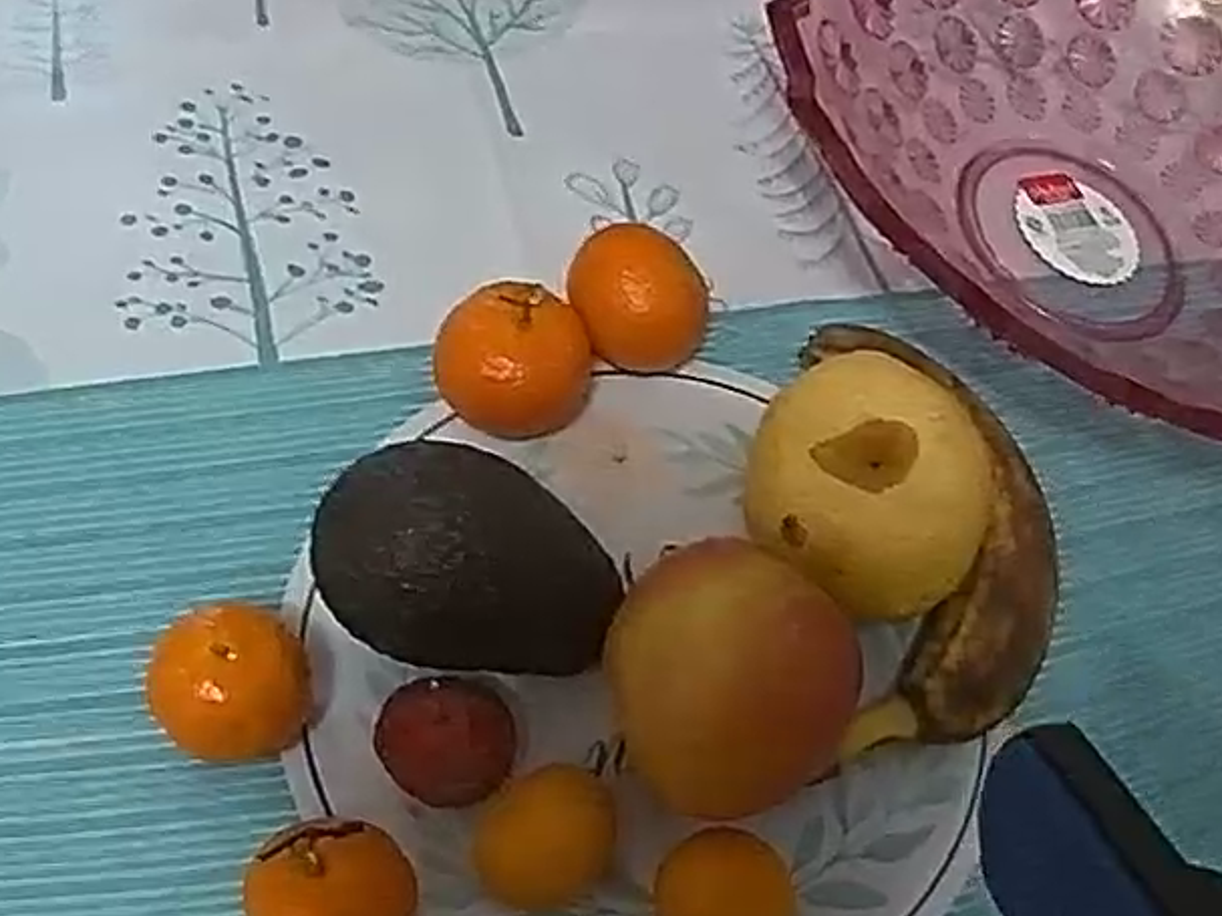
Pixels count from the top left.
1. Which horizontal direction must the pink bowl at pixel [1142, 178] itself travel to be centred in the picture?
left
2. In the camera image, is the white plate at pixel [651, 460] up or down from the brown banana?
up
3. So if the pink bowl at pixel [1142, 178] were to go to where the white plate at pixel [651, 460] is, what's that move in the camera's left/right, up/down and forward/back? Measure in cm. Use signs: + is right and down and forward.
-22.3, 10.7, -8.0
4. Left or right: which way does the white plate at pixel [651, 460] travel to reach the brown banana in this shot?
right
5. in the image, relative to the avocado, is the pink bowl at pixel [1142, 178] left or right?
right
